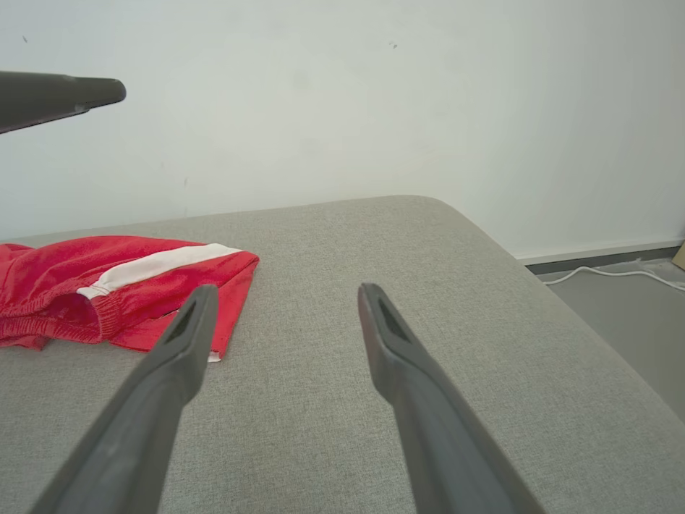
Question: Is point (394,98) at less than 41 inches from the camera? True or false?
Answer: True.

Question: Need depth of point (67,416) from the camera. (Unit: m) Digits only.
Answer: 0.24

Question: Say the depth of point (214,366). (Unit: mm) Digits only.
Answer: 285

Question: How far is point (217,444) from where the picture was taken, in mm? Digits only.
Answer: 242

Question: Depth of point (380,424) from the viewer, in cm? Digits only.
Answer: 27

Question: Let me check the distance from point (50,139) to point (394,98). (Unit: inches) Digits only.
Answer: 23

